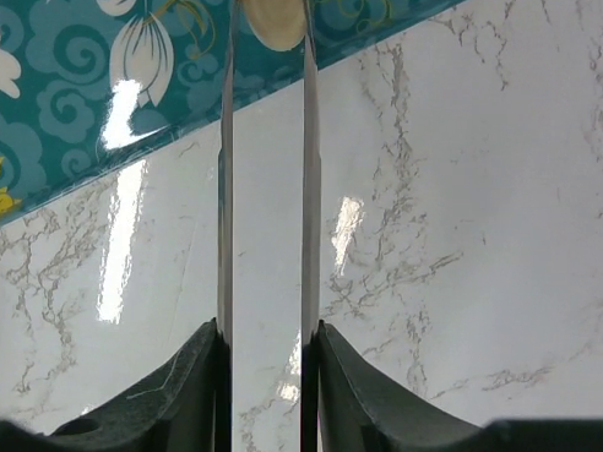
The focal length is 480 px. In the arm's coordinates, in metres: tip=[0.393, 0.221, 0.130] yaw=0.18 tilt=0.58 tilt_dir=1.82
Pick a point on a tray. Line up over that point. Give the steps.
Tray: at (32, 82)
Spot straight below the gripper: (278, 245)
Gap right in the picture ≈ -0.120 m
Gap up in the picture ≈ 0.084 m
Picture right, in the arm's axes = (cos(yaw), sin(yaw)) = (cos(0.18), sin(0.18)) = (0.984, 0.179)
Picture up, in the arm's axes = (-sin(yaw), cos(yaw)) = (-0.179, 0.984)
Move = gap right × picture right + gap up × picture up = -0.120 × (0.984, 0.179) + 0.084 × (-0.179, 0.984) = (-0.133, 0.061) m
Target = tip + move = (0.393, 0.221) + (-0.133, 0.061) = (0.260, 0.282) m
Distance to move = √((-0.133)² + 0.061²) = 0.146 m
Lined up already (within 0.02 m)? 0.146 ≥ 0.02, so no
